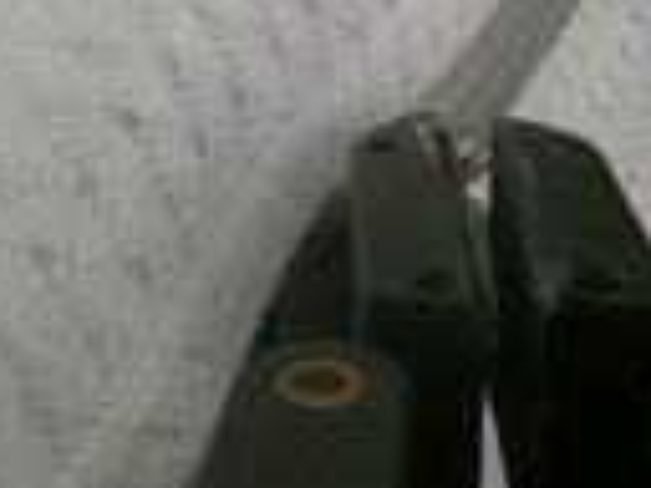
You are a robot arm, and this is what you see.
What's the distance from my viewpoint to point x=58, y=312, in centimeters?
11.3 cm
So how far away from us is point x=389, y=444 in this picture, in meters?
0.067 m
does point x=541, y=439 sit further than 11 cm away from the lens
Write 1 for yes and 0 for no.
0
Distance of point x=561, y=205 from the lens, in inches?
3.5 in
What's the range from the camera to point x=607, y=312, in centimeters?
7.6 cm
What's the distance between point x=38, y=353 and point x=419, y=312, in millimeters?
48 mm
